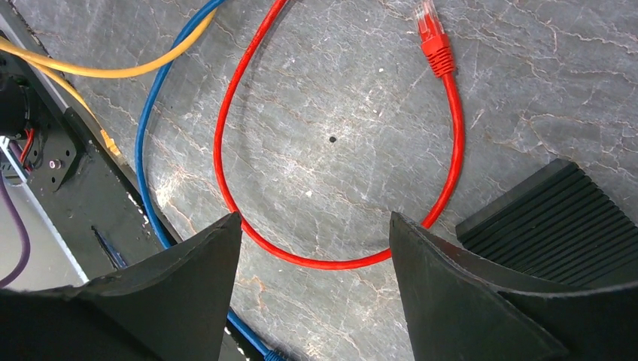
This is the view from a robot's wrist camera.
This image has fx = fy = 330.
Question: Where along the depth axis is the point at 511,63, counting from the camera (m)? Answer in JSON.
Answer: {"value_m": 0.179}

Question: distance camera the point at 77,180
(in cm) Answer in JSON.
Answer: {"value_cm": 33.6}

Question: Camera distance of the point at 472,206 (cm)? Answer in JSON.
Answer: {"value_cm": 19.4}

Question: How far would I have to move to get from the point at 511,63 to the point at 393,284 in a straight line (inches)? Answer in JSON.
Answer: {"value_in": 6.0}

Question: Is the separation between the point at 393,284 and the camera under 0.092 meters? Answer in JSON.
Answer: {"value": false}

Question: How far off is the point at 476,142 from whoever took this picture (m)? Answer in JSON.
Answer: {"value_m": 0.190}

